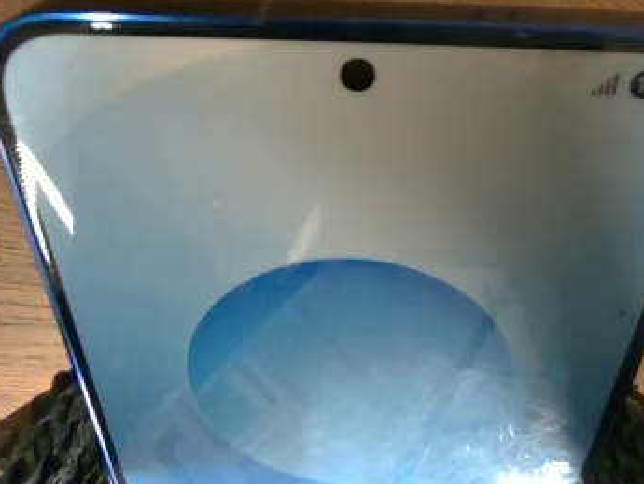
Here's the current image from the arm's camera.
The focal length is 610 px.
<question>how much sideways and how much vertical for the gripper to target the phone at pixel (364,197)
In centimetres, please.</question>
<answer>0.1 to the right and 4.3 up</answer>
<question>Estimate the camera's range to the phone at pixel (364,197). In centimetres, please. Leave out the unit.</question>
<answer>6.7</answer>
